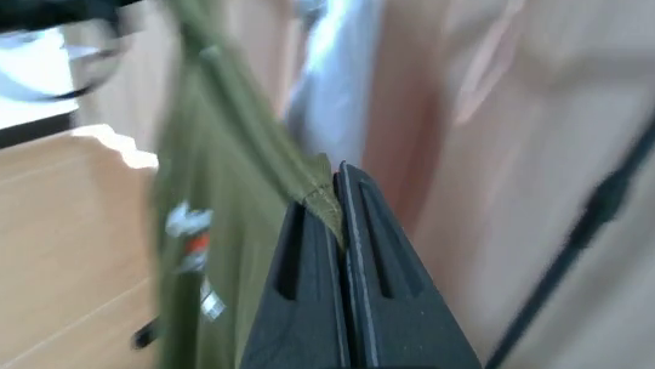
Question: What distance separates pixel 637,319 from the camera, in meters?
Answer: 0.627

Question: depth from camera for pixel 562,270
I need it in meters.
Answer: 0.481

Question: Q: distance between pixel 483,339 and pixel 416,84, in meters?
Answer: 0.530

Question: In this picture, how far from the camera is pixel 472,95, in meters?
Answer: 0.636

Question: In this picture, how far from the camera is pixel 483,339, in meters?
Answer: 0.808

